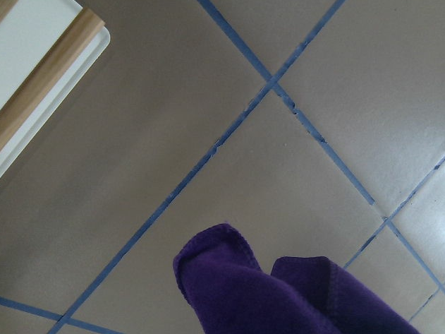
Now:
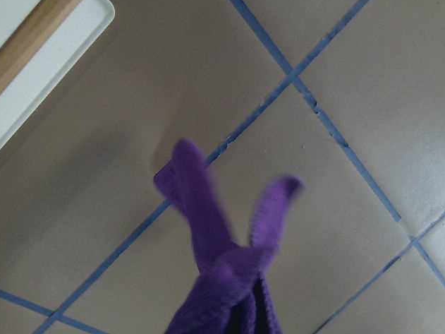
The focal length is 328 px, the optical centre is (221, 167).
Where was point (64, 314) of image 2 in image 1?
[72, 317]
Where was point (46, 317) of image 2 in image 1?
[55, 321]
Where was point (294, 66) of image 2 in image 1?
[273, 74]
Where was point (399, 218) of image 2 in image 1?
[373, 201]
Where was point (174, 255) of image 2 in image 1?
[173, 252]
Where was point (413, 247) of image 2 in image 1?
[386, 226]
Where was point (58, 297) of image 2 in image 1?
[67, 302]
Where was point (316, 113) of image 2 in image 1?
[294, 113]
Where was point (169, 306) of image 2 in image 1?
[170, 300]
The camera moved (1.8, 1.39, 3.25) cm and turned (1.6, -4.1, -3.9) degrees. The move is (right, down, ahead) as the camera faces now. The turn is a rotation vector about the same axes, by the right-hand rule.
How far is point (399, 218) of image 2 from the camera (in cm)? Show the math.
In image 1: (373, 201)
Lens distortion: small
Corrected for the turn = (373, 201) rotated by (-1.6, 4.1, 3.9) degrees = (400, 223)
Shift in y = 223 - 218 = 5 px, too small to triangulate
Depth ≈ 52.9 cm
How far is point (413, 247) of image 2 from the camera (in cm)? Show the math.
In image 1: (386, 226)
Lens distortion: small
Corrected for the turn = (386, 226) rotated by (-1.6, 4.1, 3.9) degrees = (413, 250)
Shift in y = 250 - 247 = 3 px, too small to triangulate
Depth ≈ 57.5 cm
